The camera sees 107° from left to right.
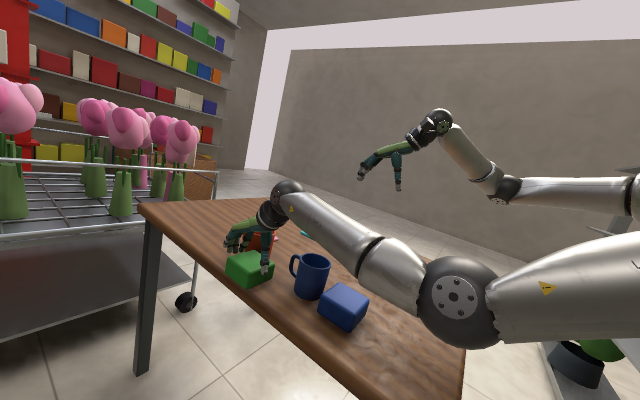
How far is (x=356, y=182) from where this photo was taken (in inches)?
254.11

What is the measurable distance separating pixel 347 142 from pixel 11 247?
6273mm

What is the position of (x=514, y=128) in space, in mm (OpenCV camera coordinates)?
(3713, -1365, 4555)

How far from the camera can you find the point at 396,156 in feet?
2.18

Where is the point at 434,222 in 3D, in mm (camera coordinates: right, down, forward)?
(2597, 510, 5411)

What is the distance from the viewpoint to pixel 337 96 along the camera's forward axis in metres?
6.67

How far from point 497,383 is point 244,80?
7.12 meters

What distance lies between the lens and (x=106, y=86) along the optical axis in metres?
2.73

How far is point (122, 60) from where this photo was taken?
2918 millimetres

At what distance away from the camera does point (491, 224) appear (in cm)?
482.0

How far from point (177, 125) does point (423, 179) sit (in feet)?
17.42

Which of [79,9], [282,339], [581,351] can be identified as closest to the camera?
[282,339]

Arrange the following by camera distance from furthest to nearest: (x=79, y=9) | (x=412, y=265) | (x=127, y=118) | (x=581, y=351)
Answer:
(x=79, y=9) > (x=581, y=351) > (x=127, y=118) > (x=412, y=265)

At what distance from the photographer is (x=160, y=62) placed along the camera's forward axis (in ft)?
10.04

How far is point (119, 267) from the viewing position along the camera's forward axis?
1.38 metres

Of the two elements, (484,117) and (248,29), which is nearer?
(484,117)

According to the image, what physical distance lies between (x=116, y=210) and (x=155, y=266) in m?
0.37

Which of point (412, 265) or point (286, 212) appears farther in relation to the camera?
point (286, 212)

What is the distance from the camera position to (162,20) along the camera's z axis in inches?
120.53

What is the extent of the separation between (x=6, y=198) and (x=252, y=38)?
6.67 m

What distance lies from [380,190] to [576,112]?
3.70 meters

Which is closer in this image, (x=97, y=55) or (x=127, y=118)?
(x=127, y=118)

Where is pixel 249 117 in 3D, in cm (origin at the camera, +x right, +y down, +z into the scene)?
(-198.9, -232.7, 673.0)
